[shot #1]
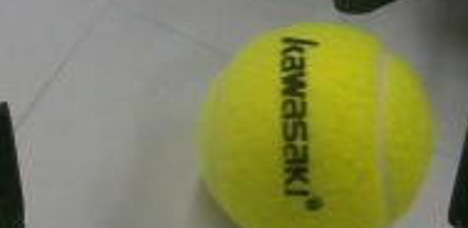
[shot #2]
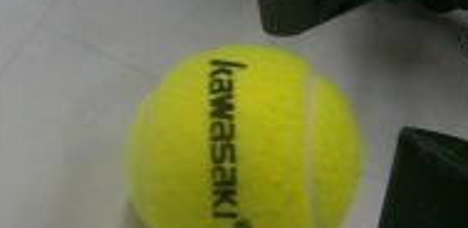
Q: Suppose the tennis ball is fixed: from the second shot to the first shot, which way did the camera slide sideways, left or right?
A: Left.
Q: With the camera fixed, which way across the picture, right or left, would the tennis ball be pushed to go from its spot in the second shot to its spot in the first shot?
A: Right.
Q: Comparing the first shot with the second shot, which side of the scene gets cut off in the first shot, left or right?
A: Right.
